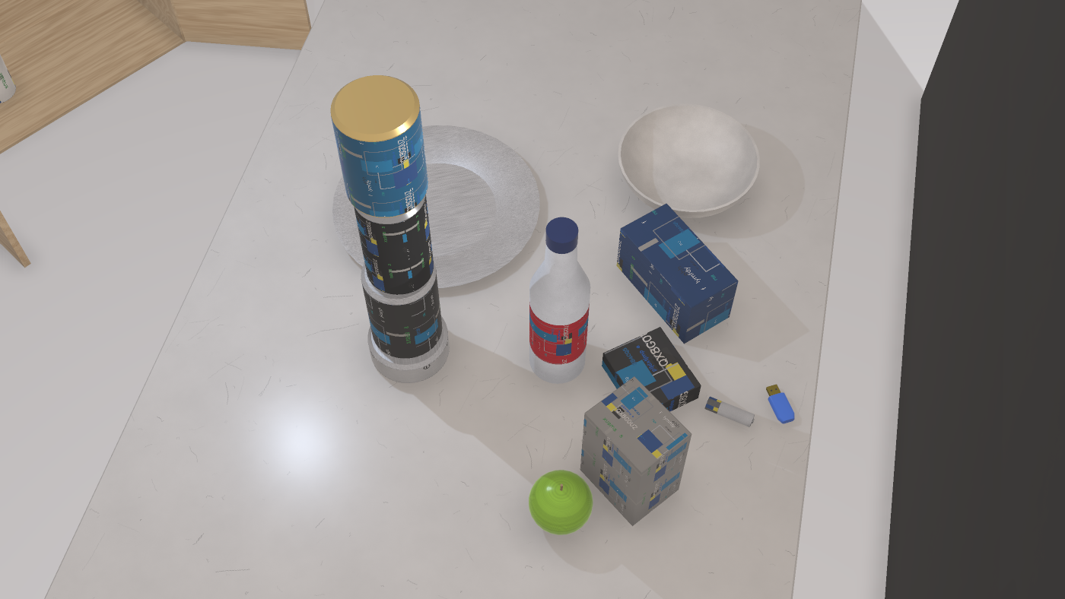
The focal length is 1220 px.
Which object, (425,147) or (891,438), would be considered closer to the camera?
(425,147)

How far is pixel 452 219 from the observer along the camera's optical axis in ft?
4.65

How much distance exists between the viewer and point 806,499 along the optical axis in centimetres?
209.0

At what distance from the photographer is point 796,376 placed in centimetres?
130.5

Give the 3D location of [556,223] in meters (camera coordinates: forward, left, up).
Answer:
(1.128, -0.022, 0.070)

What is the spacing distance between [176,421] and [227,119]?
1416mm

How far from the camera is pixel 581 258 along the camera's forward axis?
4.565ft

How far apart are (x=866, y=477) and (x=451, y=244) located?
3.437 feet

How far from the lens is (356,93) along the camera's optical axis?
3.347ft

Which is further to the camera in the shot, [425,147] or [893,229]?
[893,229]

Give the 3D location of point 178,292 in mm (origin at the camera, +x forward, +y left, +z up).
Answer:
(2325, 673, 14)

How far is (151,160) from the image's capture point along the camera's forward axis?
2.51 meters

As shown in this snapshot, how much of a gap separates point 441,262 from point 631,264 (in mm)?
214

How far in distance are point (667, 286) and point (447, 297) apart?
0.25m

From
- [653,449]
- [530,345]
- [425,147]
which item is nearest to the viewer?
[653,449]

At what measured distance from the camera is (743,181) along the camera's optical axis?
1.42 meters

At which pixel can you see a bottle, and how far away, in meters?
(559,307), 1.181 meters

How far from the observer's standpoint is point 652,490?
1171 millimetres
